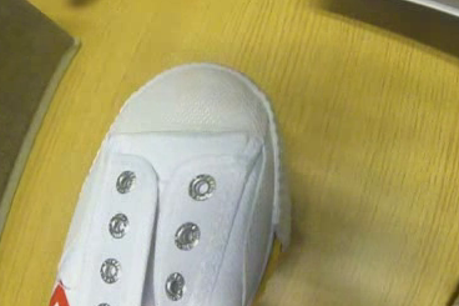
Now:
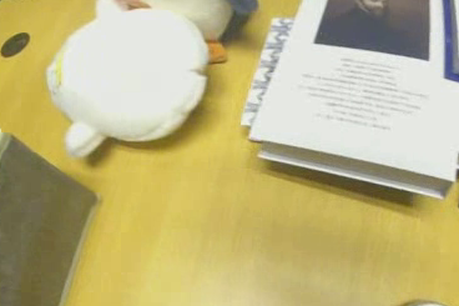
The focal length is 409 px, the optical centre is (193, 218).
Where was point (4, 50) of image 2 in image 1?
out of view
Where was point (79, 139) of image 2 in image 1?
out of view
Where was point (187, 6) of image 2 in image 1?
out of view
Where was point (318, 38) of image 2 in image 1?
out of view
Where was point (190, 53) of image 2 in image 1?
out of view
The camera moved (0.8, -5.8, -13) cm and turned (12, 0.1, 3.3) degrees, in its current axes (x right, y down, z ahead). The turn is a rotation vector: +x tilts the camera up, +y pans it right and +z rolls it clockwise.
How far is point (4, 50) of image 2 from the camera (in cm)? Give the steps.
Match in image 1: out of view, so can't triangulate
Depth: about 58.1 cm
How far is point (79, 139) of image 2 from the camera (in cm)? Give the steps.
Match in image 1: out of view, so can't triangulate
Depth: about 38.8 cm
